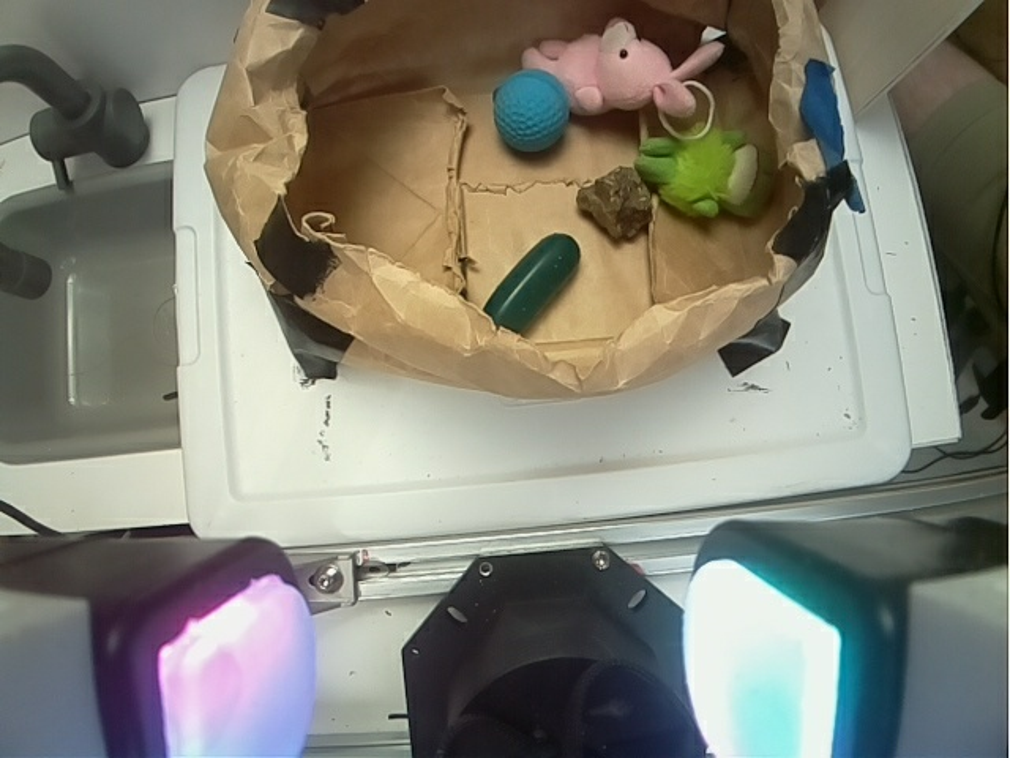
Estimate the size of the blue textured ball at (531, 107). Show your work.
Physical size ≈ 4.0 cm
Endpoints: (531, 70), (531, 152)
Apparent size = 152 - 70 = 82 px
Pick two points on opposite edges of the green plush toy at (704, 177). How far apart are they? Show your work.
Physical size ≈ 4.1 cm
Endpoints: (704, 135), (704, 215)
Apparent size = 215 - 135 = 80 px
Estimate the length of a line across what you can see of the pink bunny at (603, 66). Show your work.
Physical size ≈ 9.7 cm
Endpoints: (522, 65), (705, 68)
Apparent size = √((705 - 522)² + (68 - 65)²) = 183 px
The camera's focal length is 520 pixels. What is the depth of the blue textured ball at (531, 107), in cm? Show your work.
Distance = focal length × physical size / apparent size = 520 × 4.0 / 82 = 25.4 cm
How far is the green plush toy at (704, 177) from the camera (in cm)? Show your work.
Distance = focal length × physical size / apparent size = 520 × 4.1 / 80 = 26.6 cm
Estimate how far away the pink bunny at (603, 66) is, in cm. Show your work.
Distance = focal length × physical size / apparent size = 520 × 9.7 / 183 = 27.6 cm
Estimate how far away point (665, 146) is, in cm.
26.4
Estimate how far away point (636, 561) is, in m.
0.273
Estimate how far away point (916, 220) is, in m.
0.290
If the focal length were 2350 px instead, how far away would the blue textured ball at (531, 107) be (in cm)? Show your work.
Distance = focal length × physical size / apparent size = 2350 × 4.0 / 82 = 114.6 cm
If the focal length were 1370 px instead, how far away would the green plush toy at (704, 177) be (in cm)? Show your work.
Distance = focal length × physical size / apparent size = 1370 × 4.1 / 80 = 70.2 cm
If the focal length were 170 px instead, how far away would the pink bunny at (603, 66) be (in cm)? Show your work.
Distance = focal length × physical size / apparent size = 170 × 9.7 / 183 = 9.0 cm
